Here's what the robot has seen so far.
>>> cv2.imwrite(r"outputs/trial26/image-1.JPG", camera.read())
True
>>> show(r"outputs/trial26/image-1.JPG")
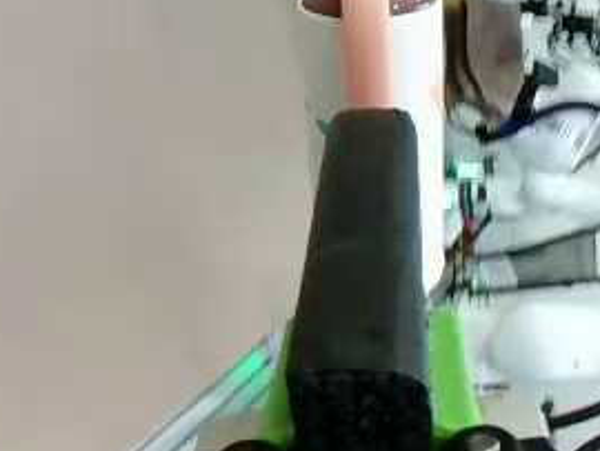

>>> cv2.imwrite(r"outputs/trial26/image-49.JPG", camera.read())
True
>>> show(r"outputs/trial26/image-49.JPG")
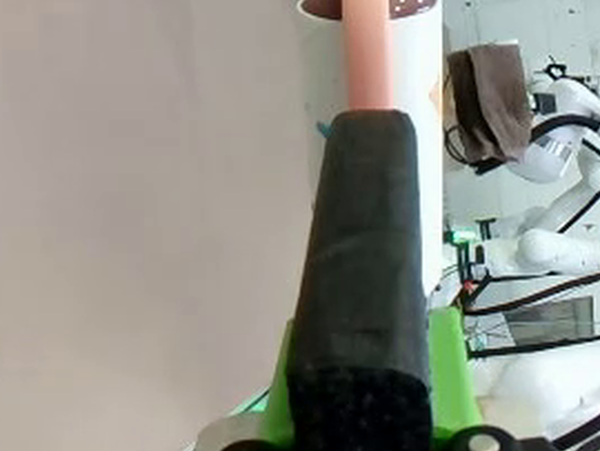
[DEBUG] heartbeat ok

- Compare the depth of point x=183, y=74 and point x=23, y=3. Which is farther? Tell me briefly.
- Comparing point x=23, y=3 and point x=183, y=74, the more distant object is point x=183, y=74.
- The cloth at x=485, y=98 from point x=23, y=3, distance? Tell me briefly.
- distance from the cloth at x=485, y=98 to point x=23, y=3 is roughly 691 mm
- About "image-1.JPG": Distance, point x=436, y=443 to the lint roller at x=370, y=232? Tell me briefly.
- The segment joining point x=436, y=443 and the lint roller at x=370, y=232 has a length of 35 mm.
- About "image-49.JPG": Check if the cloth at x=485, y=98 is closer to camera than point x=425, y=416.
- no
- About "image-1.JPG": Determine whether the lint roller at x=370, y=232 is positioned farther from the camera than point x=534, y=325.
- no
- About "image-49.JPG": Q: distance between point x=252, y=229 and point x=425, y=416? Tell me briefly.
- Going straight from point x=252, y=229 to point x=425, y=416 covers 599 mm.
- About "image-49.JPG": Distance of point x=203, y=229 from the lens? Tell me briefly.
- Seen from the camera, point x=203, y=229 lies at a depth of 602 mm.
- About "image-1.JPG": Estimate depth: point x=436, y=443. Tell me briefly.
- The distance between the lens and point x=436, y=443 is 111 mm.
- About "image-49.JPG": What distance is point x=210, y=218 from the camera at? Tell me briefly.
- Along the camera's viewing axis, point x=210, y=218 is 614 mm out.
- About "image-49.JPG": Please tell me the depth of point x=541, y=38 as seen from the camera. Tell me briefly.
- The range from the camera to point x=541, y=38 is 3965 mm.
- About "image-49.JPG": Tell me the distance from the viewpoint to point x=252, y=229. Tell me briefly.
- The distance between the lens and point x=252, y=229 is 699 mm.
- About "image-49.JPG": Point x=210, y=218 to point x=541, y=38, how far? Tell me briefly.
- The actual distance between point x=210, y=218 and point x=541, y=38 is close to 3728 mm.
